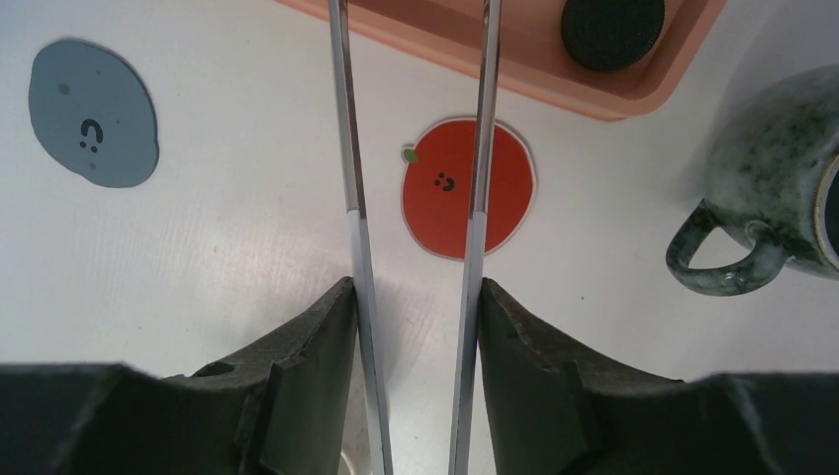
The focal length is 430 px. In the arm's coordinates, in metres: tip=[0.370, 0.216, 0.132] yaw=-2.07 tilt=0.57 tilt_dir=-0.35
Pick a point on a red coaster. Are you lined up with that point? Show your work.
Red coaster: pixel (438, 170)
Where the gripper would land: (437, 200)
Offset right in the picture ~ 0.000 m
Offset up in the picture ~ 0.018 m
Picture right, in the arm's axes = (cos(yaw), sin(yaw)) = (cos(-2.07), sin(-2.07)) = (-0.479, -0.878)
Picture up, in the arm's axes = (-sin(yaw), cos(yaw)) = (0.878, -0.479)
Move = offset right * picture right + offset up * picture up = 0.000 * (-0.479, -0.878) + 0.018 * (0.878, -0.479) = (0.016, -0.009) m
New position = tip + move = (0.370, 0.216) + (0.016, -0.009) = (0.386, 0.207) m
Length of the move = sqrt(0.016**2 + (-0.009)**2) = 0.018 m
Lined up (within 0.02 m)? 0.018 < 0.02, so yes
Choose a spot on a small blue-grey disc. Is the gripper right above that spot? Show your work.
Small blue-grey disc: pixel (91, 109)
Where the gripper would land: (437, 200)
Offset right in the picture ~ -0.217 m
Offset up in the picture ~ 0.055 m
Picture right, in the arm's axes = (cos(yaw), sin(yaw)) = (cos(-2.07), sin(-2.07)) = (-0.479, -0.878)
Picture up, in the arm's axes = (-sin(yaw), cos(yaw)) = (0.878, -0.479)
Move = offset right * picture right + offset up * picture up = -0.217 * (-0.479, -0.878) + 0.055 * (0.878, -0.479) = (0.152, 0.164) m
New position = tip + move = (0.370, 0.216) + (0.152, 0.164) = (0.522, 0.380) m
Length of the move = sqrt(0.152**2 + 0.164**2) = 0.224 m
Lined up (within 0.02 m)? 0.224 >= 0.02, so no
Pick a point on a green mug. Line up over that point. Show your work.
Green mug: pixel (770, 202)
Where the gripper would land: (437, 200)
Offset right in the picture ~ 0.147 m
Offset up in the picture ~ 0.020 m
Picture right, in the arm's axes = (cos(yaw), sin(yaw)) = (cos(-2.07), sin(-2.07)) = (-0.479, -0.878)
Picture up, in the arm's axes = (-sin(yaw), cos(yaw)) = (0.878, -0.479)
Move = offset right * picture right + offset up * picture up = 0.147 * (-0.479, -0.878) + 0.020 * (0.878, -0.479) = (-0.053, -0.139) m
New position = tip + move = (0.370, 0.216) + (-0.053, -0.139) = (0.317, 0.077) m
Length of the move = sqrt((-0.053)**2 + (-0.139)**2) = 0.149 m
Lined up before the move (within 0.02 m)? 0.149 >= 0.02, so no
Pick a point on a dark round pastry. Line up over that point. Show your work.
Dark round pastry: pixel (609, 27)
Where the gripper would land: (437, 200)
Offset right in the picture ~ 0.083 m
Offset up in the picture ~ 0.094 m
Picture right, in the arm's axes = (cos(yaw), sin(yaw)) = (cos(-2.07), sin(-2.07)) = (-0.479, -0.878)
Picture up, in the arm's axes = (-sin(yaw), cos(yaw)) = (0.878, -0.479)
Move = offset right * picture right + offset up * picture up = 0.083 * (-0.479, -0.878) + 0.094 * (0.878, -0.479) = (0.043, -0.118) m
New position = tip + move = (0.370, 0.216) + (0.043, -0.118) = (0.413, 0.098) m
Length of the move = sqrt(0.043**2 + (-0.118)**2) = 0.126 m
Lined up before the move (within 0.02 m)? 0.126 >= 0.02, so no
